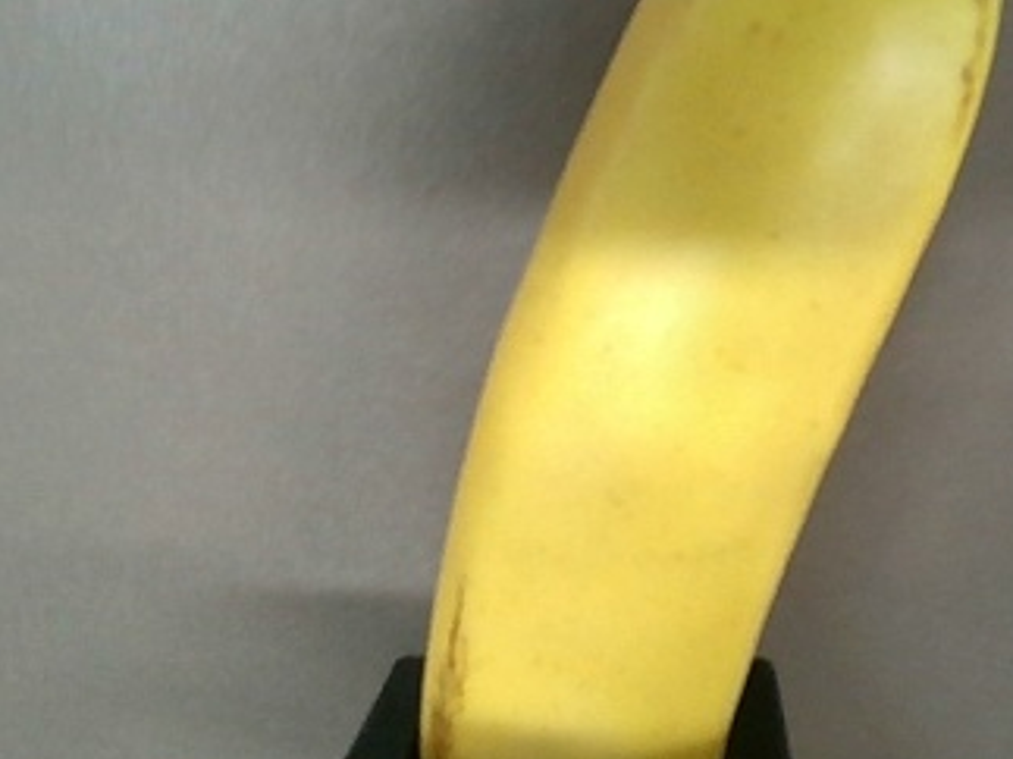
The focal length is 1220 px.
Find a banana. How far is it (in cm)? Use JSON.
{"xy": [766, 155], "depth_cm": 11.2}
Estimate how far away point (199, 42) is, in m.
0.15
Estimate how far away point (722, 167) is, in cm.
11.3
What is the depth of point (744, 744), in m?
0.14
